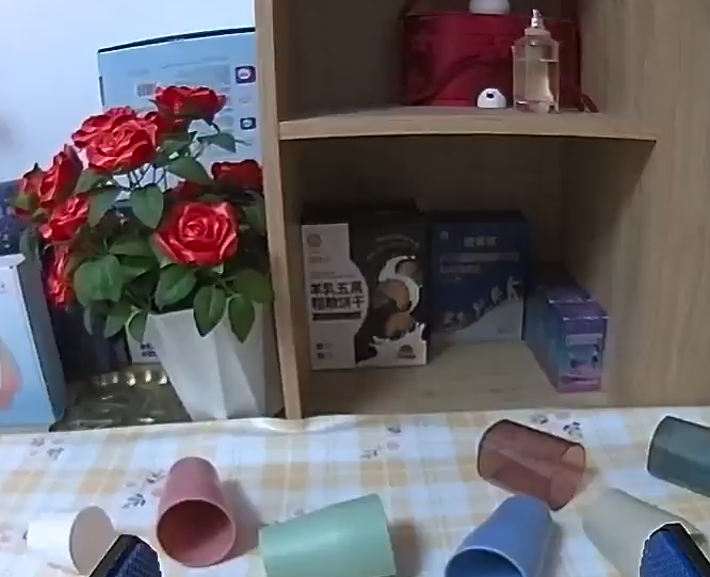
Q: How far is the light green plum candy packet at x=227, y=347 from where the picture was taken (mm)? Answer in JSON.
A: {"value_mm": null}
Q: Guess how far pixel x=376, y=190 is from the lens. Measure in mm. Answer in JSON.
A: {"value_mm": 1034}
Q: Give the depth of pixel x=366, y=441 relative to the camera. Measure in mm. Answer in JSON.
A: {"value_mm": 726}
